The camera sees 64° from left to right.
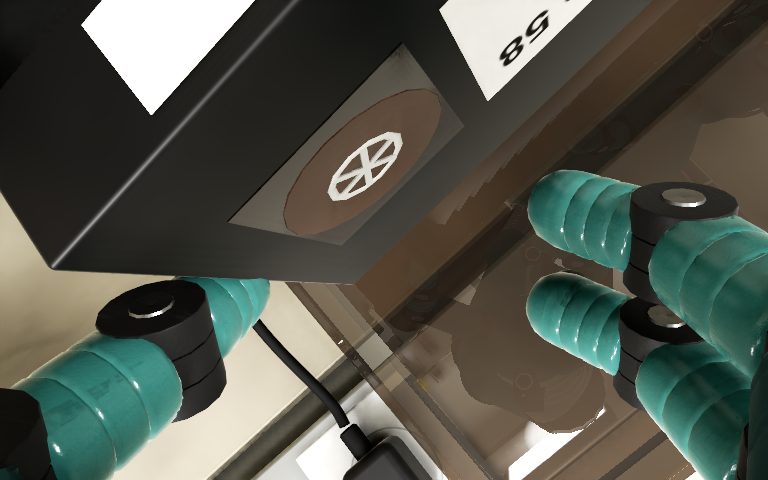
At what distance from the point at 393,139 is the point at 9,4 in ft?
0.22

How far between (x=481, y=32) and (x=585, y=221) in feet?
0.12

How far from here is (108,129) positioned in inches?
2.94

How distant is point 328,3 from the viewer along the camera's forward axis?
0.235ft

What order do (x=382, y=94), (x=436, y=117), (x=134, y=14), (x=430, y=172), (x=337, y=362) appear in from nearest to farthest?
(x=134, y=14) < (x=382, y=94) < (x=436, y=117) < (x=430, y=172) < (x=337, y=362)

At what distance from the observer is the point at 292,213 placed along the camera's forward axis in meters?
0.11

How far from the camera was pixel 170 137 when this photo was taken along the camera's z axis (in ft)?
0.24

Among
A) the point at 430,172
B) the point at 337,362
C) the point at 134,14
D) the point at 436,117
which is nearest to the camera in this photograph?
the point at 134,14

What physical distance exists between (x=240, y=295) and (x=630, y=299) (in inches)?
2.92

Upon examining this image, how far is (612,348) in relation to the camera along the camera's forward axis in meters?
0.11

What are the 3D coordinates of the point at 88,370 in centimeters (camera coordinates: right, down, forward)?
(-4.3, 1.9, 8.9)

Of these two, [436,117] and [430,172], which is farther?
[430,172]

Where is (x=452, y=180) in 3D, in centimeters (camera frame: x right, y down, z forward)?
(1.8, -1.5, 15.8)

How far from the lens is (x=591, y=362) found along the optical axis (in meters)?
0.12

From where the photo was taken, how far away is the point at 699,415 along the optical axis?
0.304 feet

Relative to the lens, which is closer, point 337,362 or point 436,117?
point 436,117

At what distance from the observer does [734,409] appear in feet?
0.29

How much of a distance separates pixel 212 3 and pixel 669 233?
7.3 centimetres

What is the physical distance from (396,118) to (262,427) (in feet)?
1.01

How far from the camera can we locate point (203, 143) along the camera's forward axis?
0.08 m

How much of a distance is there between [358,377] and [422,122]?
282 millimetres

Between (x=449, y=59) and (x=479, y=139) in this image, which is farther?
(x=479, y=139)

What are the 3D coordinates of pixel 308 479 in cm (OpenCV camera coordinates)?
(-4.2, 13.3, 33.9)
